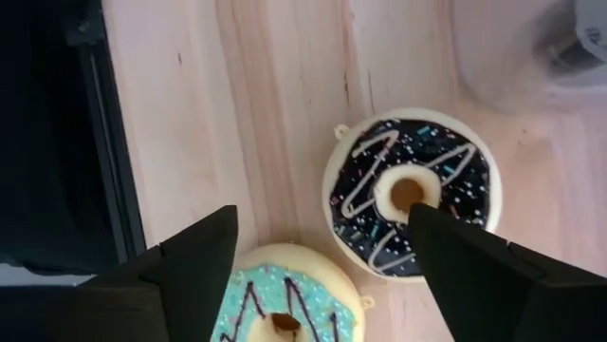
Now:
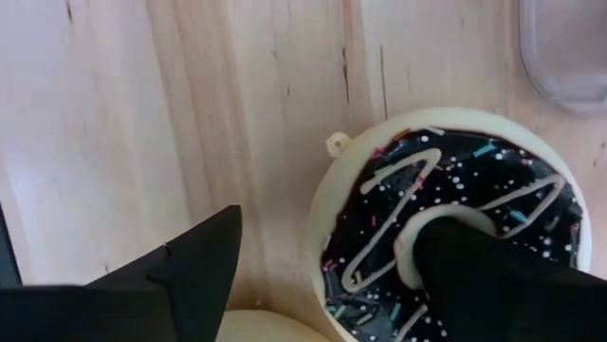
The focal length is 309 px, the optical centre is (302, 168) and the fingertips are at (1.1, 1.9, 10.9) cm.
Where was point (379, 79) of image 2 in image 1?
[368, 91]
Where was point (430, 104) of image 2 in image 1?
[399, 105]
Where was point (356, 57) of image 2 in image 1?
[353, 78]
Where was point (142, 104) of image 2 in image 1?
[220, 110]
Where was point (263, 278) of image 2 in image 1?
[295, 227]
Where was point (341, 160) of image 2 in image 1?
[343, 140]
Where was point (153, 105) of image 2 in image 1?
[226, 111]
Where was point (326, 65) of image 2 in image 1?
[334, 84]
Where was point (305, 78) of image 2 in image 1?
[321, 93]
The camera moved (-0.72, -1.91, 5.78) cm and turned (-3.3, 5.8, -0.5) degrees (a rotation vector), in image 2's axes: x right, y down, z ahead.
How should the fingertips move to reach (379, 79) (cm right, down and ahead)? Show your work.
In image 1: (368, 91)
Lens distortion: small
Without the rotation = (368, 91) rotated by (3.3, -5.8, 0.5) degrees = (337, 74)
Parallax in x = 337 - 379 = -42 px
Pixels from centre = 337 - 302 = 35 px
Depth = (focal length * move right - pixels from centre * move ahead) / parallax = (309 * (-0.72) - 35 * 5.78) / (-42) = (-222.48 - 202.3) / (-42) = -424.78 / (-42) = 10.1 cm
Right of the camera = (x - centre x) * depth / focal length = (379 - 302) * 10.1 / 309 = 2.5 cm
Down from the camera = (y - centre y) * depth / focal length = (79 - 168) * 10.1 / 309 = -2.9 cm
Offset = (right, down, depth) - fingertips = (2.5, -2.9, 10.1) - (1.1, 1.9, 10.9) = (1.4, -4.8, -0.8) cm
Between the fingers? no
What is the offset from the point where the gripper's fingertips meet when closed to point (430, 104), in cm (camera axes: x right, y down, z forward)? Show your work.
In image 1: (399, 105)
Lens distortion: small
Without the rotation = (399, 105) rotated by (3.3, -5.8, 0.5) degrees = (367, 89)
Parallax in x = 367 - 430 = -63 px
Pixels from centre = 367 - 302 = 65 px
Depth = (focal length * move right - pixels from centre * move ahead) / parallax = (309 * (-0.72) - 65 * 5.78) / (-63) = (-222.48 - 375.7) / (-63) = -598.18 / (-63) = 9.5 cm
Right of the camera = (x - centre x) * depth / focal length = (430 - 302) * 9.5 / 309 = 3.9 cm
Down from the camera = (y - centre y) * depth / focal length = (104 - 168) * 9.5 / 309 = -2.0 cm
Offset = (right, down, depth) - fingertips = (3.9, -2.0, 9.5) - (1.1, 1.9, 10.9) = (2.8, -3.9, -1.4) cm
Between the fingers? no
